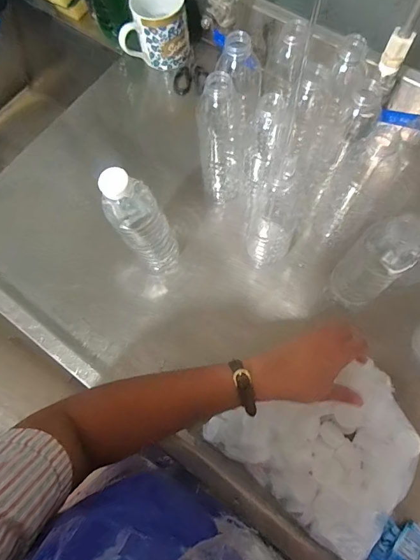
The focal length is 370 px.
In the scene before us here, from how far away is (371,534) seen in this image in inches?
16.29

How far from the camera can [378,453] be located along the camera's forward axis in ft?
1.440

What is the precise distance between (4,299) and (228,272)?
33.1cm

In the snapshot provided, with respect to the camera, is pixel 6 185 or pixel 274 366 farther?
pixel 6 185

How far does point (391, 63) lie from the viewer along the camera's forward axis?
44.0cm

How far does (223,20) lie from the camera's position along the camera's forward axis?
21.16 inches

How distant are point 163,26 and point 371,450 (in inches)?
27.09

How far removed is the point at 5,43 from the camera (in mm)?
993

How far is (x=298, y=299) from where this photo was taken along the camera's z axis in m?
0.537

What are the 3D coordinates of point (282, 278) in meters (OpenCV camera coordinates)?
(0.106, -0.002, 0.549)

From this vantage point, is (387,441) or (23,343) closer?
(387,441)

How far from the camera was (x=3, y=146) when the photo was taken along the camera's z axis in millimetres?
1112

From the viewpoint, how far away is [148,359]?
525 mm

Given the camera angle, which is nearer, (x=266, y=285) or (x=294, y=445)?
(x=294, y=445)

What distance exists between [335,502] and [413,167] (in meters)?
0.399

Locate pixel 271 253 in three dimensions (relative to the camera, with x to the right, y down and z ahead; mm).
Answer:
(88, -39, 539)

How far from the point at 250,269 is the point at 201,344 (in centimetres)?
13.2

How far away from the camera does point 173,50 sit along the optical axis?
64.6 cm

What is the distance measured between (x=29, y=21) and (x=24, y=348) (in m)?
1.095

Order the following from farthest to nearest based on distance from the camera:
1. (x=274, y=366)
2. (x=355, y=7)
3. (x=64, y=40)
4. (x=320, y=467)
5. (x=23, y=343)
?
(x=23, y=343) > (x=64, y=40) > (x=355, y=7) > (x=320, y=467) > (x=274, y=366)

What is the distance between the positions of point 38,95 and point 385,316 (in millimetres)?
1131

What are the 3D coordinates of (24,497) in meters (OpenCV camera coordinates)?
(-0.130, 0.153, 0.262)

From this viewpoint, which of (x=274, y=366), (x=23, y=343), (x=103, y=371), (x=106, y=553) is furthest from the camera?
(x=23, y=343)
